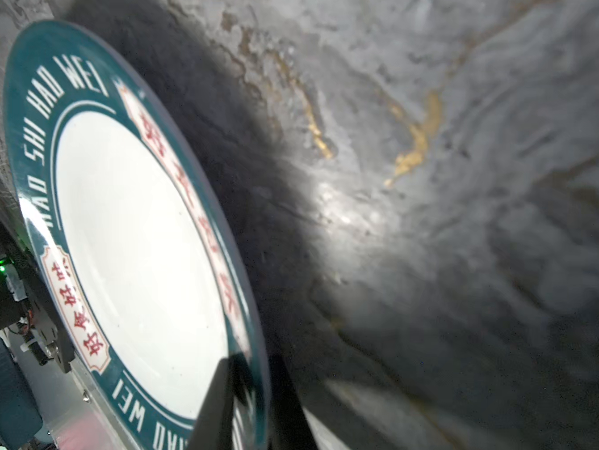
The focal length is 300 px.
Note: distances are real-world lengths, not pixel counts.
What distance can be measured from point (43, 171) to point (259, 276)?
0.429 ft

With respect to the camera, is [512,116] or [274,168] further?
[274,168]

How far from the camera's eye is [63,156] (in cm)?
11.9

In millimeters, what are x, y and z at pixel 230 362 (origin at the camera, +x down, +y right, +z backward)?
(38, -21, -89)

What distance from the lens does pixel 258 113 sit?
0.234 feet

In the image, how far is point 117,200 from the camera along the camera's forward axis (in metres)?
0.110

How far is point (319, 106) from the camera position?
6.3cm

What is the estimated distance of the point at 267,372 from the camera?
7.3 cm

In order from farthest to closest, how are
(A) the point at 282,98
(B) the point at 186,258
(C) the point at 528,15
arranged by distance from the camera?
1. (B) the point at 186,258
2. (A) the point at 282,98
3. (C) the point at 528,15

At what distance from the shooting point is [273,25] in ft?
0.203

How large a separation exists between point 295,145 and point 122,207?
8.1 cm

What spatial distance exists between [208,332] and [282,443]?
4.8cm

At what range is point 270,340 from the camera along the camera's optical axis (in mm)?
97

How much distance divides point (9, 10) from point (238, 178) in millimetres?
167

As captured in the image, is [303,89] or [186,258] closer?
[303,89]

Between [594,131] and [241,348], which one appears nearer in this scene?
[594,131]

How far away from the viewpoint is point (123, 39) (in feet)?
0.287

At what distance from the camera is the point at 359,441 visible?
89mm

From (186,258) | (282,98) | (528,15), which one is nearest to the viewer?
(528,15)

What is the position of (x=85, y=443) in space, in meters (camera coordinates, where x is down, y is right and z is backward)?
(0.246, -0.257, -0.342)

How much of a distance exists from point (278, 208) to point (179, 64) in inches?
1.89

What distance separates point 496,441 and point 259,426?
4.9 centimetres

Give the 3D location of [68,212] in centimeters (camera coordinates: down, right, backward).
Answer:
(-0.6, -12.0, -13.9)
